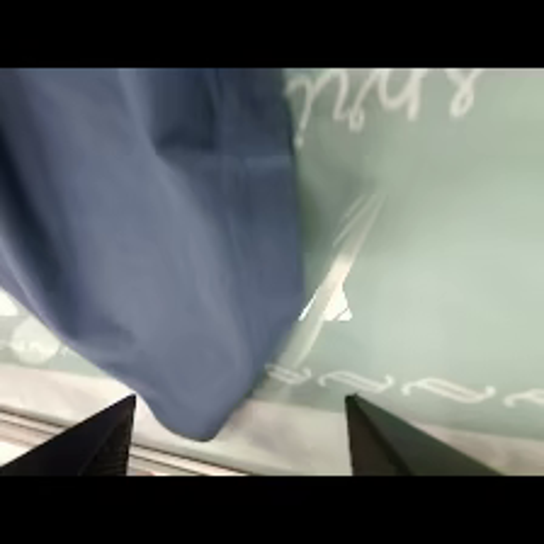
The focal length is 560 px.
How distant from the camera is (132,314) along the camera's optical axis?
0.287 m

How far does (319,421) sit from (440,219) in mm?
125

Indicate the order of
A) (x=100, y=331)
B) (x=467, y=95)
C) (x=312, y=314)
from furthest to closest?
(x=100, y=331) > (x=312, y=314) > (x=467, y=95)

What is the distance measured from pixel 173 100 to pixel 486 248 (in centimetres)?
11.4

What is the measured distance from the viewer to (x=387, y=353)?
0.703ft

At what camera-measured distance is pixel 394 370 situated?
0.218m

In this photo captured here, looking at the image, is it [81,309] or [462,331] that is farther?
[81,309]

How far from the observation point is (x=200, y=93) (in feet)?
0.617

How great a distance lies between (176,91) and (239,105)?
0.078 ft

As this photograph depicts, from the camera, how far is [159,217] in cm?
23.2

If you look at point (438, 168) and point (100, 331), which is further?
point (100, 331)

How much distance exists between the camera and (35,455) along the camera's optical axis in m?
0.142

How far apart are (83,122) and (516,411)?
19.7 centimetres

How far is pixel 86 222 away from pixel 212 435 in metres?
0.141

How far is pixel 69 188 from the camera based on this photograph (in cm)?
25.3

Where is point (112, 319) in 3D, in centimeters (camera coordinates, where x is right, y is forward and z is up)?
(-6.6, 30.0, -0.9)

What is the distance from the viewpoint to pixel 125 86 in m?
0.199

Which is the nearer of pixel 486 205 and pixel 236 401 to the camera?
pixel 486 205

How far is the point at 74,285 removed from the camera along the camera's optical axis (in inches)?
11.60

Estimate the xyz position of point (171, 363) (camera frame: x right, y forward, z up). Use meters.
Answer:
(-0.034, 0.294, -0.032)

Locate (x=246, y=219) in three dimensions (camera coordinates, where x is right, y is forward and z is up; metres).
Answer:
(0.004, 0.209, 0.031)

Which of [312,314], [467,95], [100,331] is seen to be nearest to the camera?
[467,95]

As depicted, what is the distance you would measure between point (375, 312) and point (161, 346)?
4.93 inches
